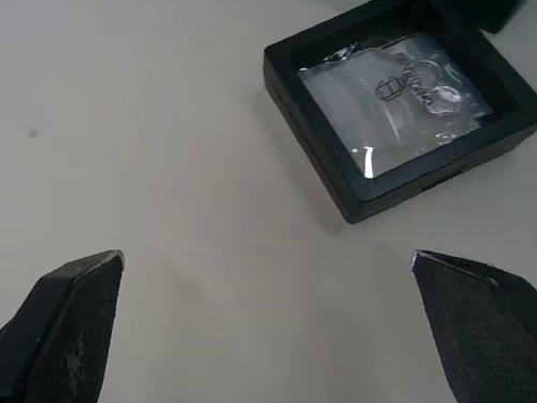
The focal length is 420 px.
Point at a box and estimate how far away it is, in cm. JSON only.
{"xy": [415, 9], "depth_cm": 15.1}
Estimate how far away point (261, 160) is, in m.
0.153
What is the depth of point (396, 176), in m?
0.128
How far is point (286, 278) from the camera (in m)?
0.135
